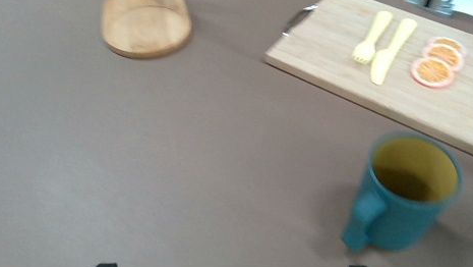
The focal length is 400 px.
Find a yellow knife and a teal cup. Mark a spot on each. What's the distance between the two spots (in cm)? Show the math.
Yellow knife: pixel (383, 58), depth: about 57.5 cm
Teal cup: pixel (411, 177), depth: about 40.8 cm
Gap in the image plane: about 15.9 cm
Depth gap = 57.5 - 40.8 = 16.7 cm
Distance = sqrt(gap in the image plane^2 + depth gap^2) = sqrt(15.9^2 + 16.7^2) = 23.1 cm
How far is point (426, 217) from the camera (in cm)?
34.7
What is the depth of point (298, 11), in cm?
68.5
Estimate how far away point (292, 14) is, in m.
0.678
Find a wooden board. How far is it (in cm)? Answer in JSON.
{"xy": [465, 114], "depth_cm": 51.3}
